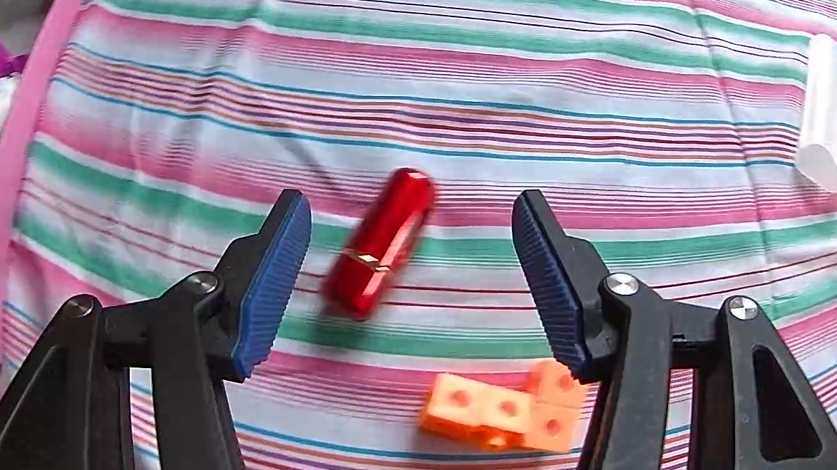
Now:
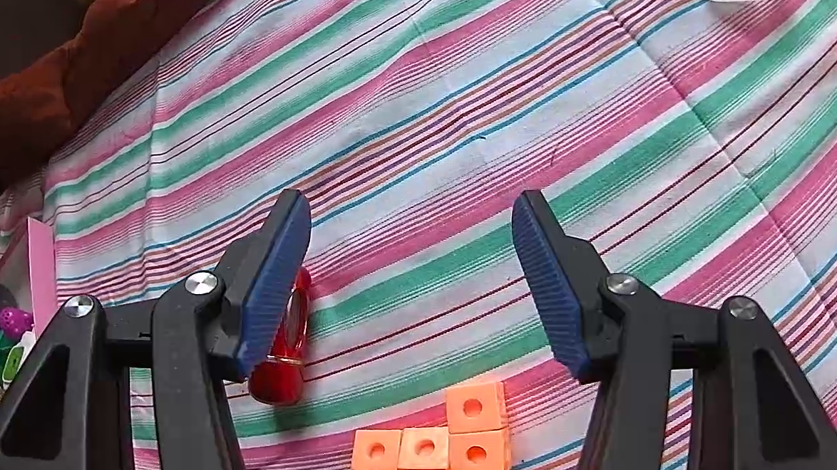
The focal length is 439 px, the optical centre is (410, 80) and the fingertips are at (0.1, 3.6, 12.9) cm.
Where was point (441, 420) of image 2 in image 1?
[523, 387]
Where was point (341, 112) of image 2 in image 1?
[509, 69]
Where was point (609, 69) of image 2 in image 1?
[723, 170]
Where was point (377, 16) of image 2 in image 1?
[565, 11]
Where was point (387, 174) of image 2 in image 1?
[537, 147]
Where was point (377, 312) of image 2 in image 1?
[487, 264]
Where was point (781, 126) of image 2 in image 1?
[803, 278]
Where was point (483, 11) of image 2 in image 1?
[653, 67]
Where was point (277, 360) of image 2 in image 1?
[373, 267]
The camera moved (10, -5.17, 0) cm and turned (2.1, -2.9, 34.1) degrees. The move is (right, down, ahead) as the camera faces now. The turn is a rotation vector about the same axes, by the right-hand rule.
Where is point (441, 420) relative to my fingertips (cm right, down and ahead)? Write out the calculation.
Match in image 1: (523, 387)
Lens distortion: too large to triangulate
Estimated depth ≈ 13.8 cm
Right of the camera ≈ 1.3 cm
Down from the camera ≈ 13.8 cm
From the fingertips = (right, down, depth) − fingertips = (1.3, 13.8, 13.8) − (0.1, 3.6, 12.9) = (1.2, 10.2, 0.9) cm
Would closing now pinch that exact spot? no
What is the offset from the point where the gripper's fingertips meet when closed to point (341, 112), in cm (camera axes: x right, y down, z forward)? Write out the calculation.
Match in image 1: (509, 69)
Lens distortion: small
With the camera's turn undone = (509, 69) rotated by (-2.1, 2.9, -34.1) degrees = (512, 24)
Shift in x = 512 − 341 = 171 px
Pixels from centre = 512 − 410 = 102 px
Depth = (focal length × move right − pixels from centre × move ahead) / shift = (439 × 10 − 102 × 0) / 171 = (4390 − 0) / 171 = 4390 / 171 = 25.7 cm
Right of the camera = (x − centre x) × depth / focal length = (341 − 410) × 25.7 / 439 = -4.0 cm
Down from the camera = (y − centre y) × depth / focal length = (112 − 80) × 25.7 / 439 = 1.9 cm
From the fingertips = (right, down, depth) − fingertips = (-4.0, 1.9, 25.7) − (0.1, 3.6, 12.9) = (-4.1, -1.7, 12.8) cm
Would closing now pinch that exact spot? no
